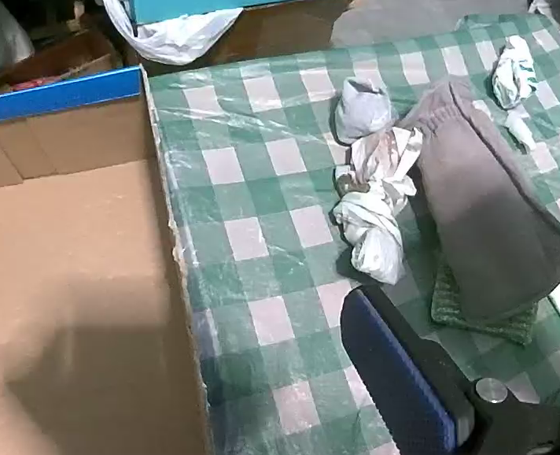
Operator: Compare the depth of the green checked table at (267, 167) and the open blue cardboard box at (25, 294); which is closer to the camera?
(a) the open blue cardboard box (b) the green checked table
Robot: (a)
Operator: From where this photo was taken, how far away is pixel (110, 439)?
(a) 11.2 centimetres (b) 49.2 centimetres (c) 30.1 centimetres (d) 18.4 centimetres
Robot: (c)
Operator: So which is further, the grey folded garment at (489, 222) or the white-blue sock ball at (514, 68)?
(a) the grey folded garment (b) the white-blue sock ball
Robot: (b)
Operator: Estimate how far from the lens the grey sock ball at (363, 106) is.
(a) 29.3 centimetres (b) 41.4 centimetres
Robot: (b)
